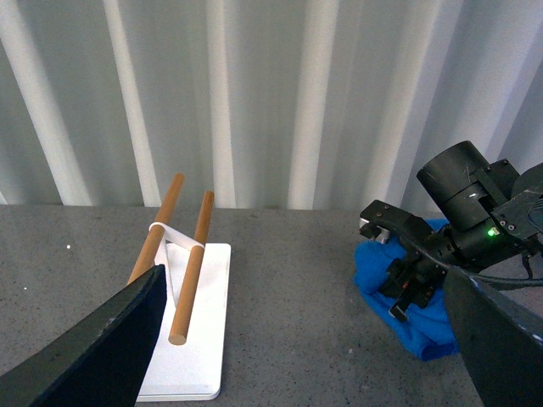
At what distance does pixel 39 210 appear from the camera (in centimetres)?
62.7

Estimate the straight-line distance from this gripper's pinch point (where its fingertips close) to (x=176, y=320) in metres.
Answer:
0.221

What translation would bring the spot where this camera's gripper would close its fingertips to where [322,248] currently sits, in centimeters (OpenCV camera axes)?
(7.8, 4.6, 46.8)

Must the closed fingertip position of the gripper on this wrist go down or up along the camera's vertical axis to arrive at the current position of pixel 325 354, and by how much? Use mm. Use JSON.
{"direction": "down", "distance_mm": 150}

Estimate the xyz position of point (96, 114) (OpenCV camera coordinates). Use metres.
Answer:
(-0.309, -0.167, 0.594)

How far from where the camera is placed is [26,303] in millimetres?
443

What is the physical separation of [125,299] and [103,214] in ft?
1.998

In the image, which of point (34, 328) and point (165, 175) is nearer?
point (34, 328)

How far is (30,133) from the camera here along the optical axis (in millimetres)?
600

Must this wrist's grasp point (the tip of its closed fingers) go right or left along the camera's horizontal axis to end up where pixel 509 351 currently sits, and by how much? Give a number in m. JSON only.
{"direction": "right", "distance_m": 0.045}

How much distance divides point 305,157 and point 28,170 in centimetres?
53.0

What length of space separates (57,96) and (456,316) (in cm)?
63.2

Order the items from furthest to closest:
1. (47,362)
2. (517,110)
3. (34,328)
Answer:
(517,110) → (34,328) → (47,362)

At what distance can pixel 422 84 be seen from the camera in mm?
548

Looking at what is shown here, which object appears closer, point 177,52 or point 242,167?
point 177,52

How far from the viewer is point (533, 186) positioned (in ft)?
0.836

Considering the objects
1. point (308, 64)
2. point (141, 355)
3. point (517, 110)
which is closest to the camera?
point (141, 355)

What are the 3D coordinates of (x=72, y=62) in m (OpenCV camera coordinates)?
(-0.315, -0.232, 0.531)

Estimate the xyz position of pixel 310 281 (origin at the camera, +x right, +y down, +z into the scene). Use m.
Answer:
(0.057, 0.108, 0.500)

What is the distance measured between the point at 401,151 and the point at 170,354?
19.67 inches

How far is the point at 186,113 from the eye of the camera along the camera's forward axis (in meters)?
0.600

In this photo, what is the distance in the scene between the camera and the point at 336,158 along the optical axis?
2.089 ft

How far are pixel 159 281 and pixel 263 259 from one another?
0.446m

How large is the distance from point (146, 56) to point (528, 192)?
50.8cm

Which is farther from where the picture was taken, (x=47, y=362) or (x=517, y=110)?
(x=517, y=110)

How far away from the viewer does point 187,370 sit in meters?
0.371

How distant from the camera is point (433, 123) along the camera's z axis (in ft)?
2.022
